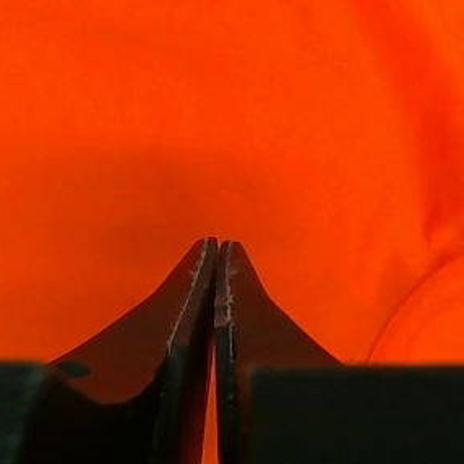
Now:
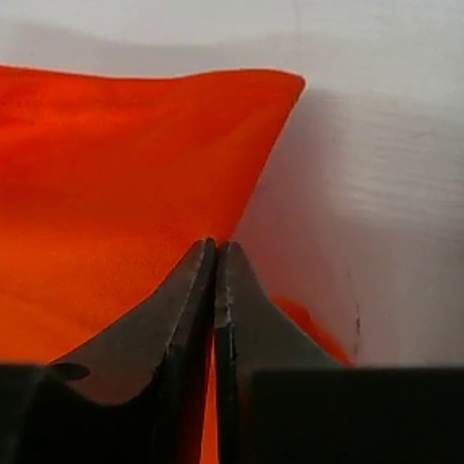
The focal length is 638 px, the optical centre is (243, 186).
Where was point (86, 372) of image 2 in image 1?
on the gripper
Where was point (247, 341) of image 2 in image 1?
on the gripper
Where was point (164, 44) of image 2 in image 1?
out of view
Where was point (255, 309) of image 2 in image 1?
on the gripper
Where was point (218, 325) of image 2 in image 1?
on the gripper
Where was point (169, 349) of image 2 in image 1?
on the gripper
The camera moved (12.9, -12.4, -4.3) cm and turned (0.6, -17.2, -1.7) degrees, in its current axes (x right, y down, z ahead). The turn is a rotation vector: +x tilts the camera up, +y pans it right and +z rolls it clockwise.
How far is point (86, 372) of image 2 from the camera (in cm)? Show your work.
Same point in image 1: it moves with the camera, so can't triangulate
Estimated depth ~ 7.5 cm
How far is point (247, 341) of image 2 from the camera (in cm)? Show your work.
Same point in image 1: it moves with the camera, so can't triangulate
Estimated depth ~ 8.9 cm
